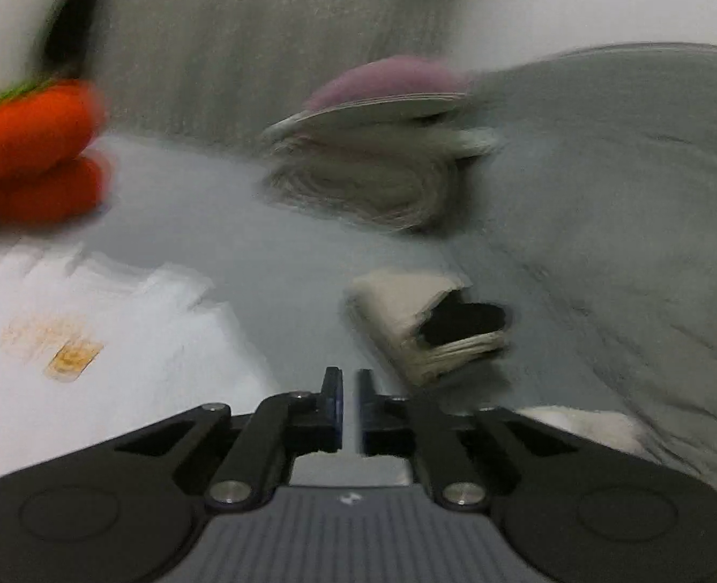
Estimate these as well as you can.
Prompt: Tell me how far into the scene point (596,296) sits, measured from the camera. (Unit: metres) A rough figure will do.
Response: It's about 0.5 meters away.

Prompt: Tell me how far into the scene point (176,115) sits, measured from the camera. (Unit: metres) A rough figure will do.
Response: It's about 2.3 meters away.

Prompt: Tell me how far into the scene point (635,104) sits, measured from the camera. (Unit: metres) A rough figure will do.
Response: It's about 0.5 meters away.

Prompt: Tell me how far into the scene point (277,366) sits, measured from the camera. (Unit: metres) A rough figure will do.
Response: It's about 0.4 meters away.

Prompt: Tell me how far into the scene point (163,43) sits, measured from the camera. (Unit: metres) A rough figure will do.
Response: It's about 2.1 meters away.

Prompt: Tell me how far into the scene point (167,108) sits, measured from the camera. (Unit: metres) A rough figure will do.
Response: It's about 2.3 meters away.

